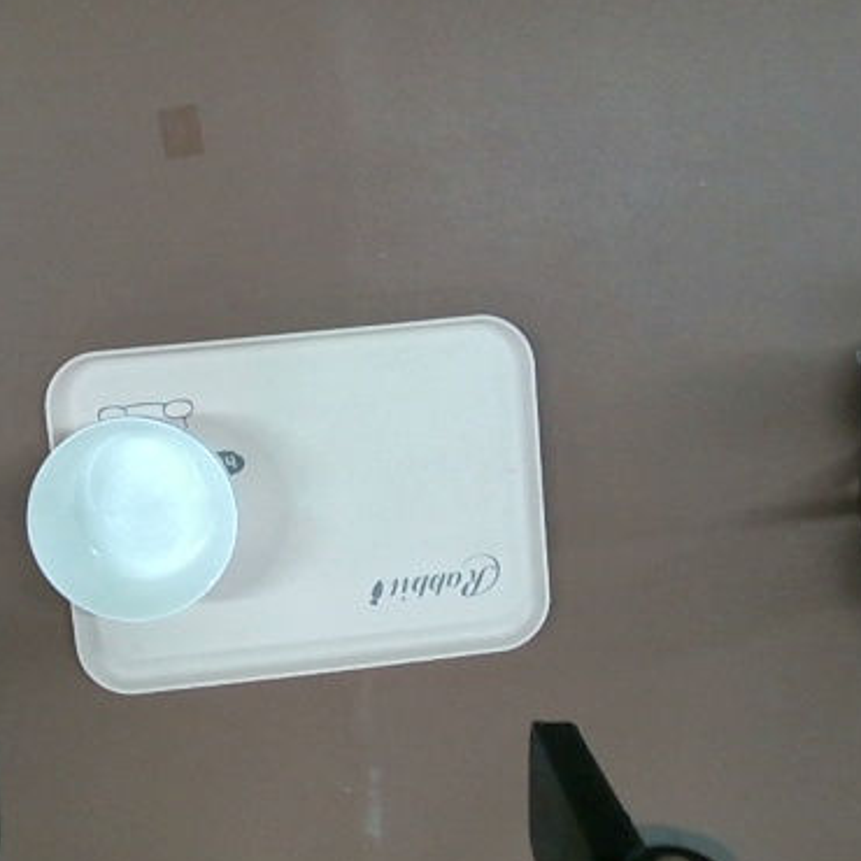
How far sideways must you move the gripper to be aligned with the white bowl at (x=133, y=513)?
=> 4 in left
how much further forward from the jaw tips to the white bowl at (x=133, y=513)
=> about 15 in
